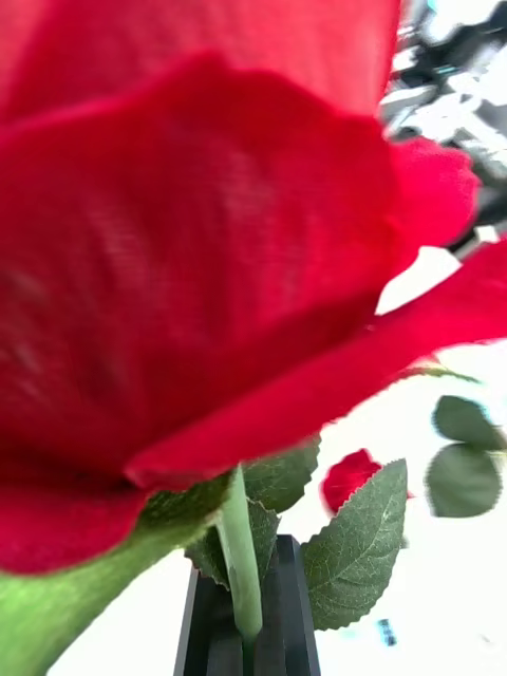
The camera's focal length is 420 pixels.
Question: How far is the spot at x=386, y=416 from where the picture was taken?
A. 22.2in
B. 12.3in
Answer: A

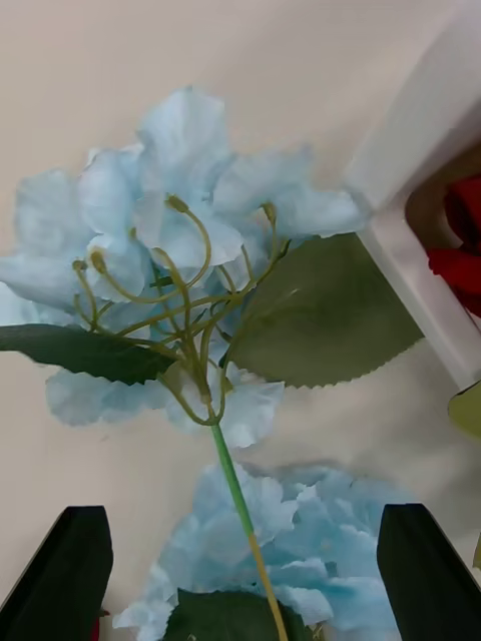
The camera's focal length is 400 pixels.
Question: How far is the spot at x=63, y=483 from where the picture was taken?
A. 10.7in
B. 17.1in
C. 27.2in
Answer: A

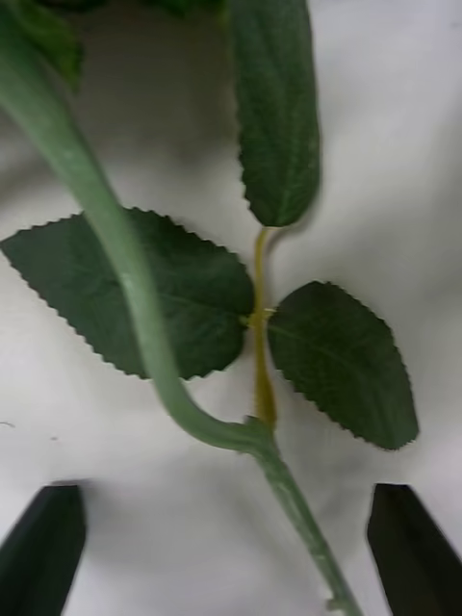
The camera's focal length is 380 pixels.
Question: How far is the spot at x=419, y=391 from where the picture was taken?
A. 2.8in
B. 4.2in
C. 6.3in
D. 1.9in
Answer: B

